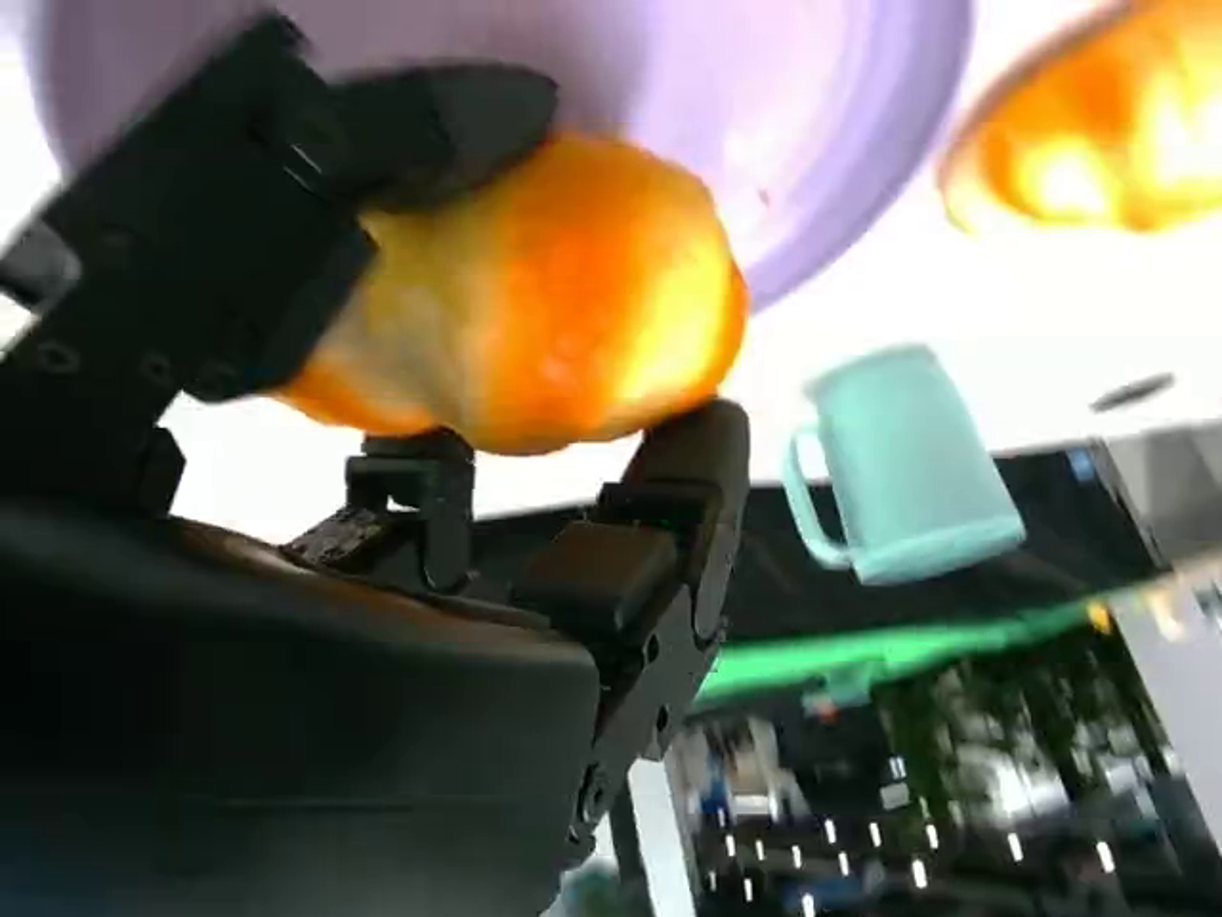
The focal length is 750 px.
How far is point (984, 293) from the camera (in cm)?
32.2
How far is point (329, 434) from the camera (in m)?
0.325
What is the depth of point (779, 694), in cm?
128.5
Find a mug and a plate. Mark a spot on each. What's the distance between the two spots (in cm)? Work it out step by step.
Mug: at (898, 469), depth ~ 34.0 cm
Plate: at (802, 98), depth ~ 18.8 cm
Gap across the image ~ 12.5 cm
Depth gap = 34.0 - 18.8 = 15.2 cm
Total distance = sqrt(gap across the image**2 + depth gap**2) = sqrt(12.5**2 + 15.2**2) = 19.7 cm
